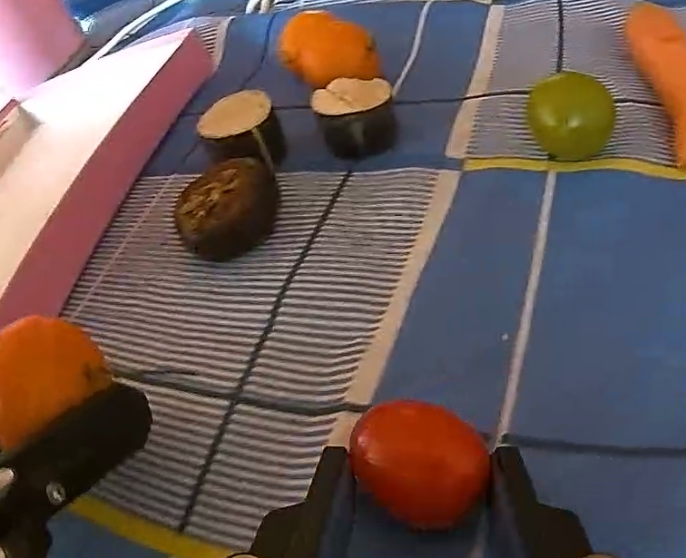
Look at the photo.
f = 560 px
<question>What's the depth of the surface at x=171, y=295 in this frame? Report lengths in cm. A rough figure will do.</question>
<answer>20 centimeters</answer>
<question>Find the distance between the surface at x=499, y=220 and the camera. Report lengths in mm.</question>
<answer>179 millimeters</answer>
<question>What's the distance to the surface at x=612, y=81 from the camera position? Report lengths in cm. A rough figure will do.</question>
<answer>21 centimeters</answer>
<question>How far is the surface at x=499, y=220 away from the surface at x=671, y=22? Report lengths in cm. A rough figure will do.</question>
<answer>13 centimeters</answer>
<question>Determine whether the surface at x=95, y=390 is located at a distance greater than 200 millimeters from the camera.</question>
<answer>no</answer>
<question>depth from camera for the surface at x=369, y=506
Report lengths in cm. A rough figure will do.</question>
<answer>12 centimeters</answer>
